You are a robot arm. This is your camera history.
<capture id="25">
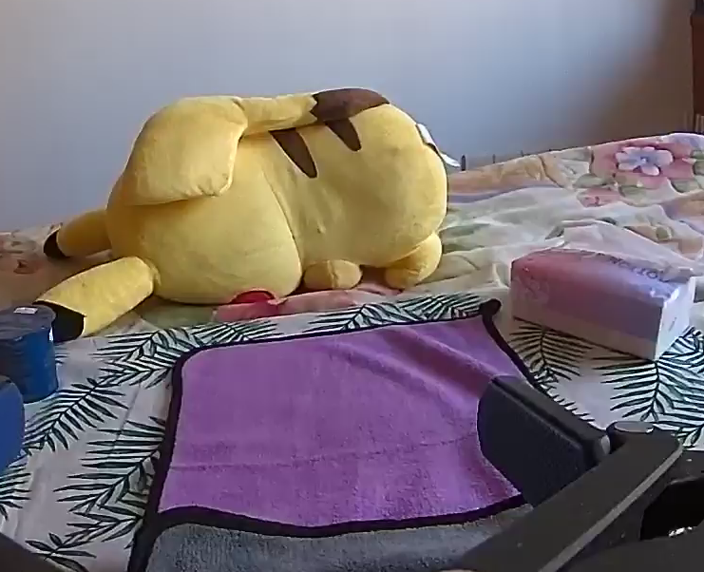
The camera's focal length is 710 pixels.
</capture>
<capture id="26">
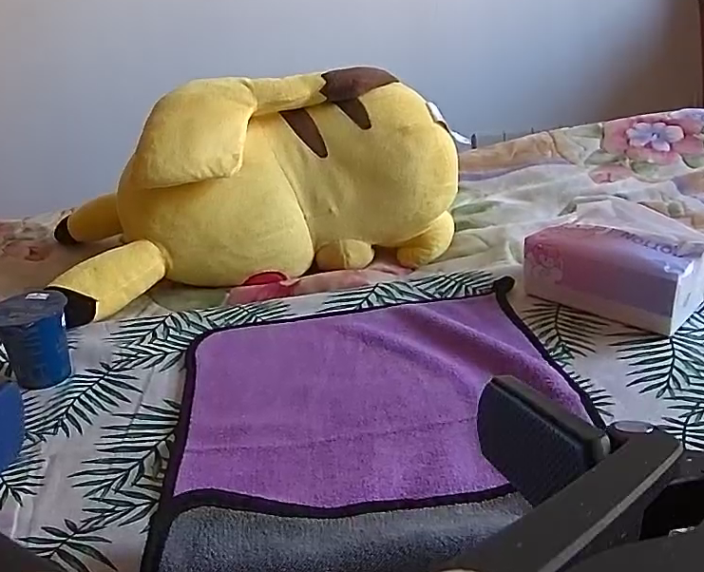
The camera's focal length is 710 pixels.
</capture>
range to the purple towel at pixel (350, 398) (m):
0.51
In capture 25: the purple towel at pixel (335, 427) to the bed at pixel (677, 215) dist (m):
0.65
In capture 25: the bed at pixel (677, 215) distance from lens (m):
0.91
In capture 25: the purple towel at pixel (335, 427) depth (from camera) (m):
0.50
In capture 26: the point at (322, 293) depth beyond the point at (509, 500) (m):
0.30
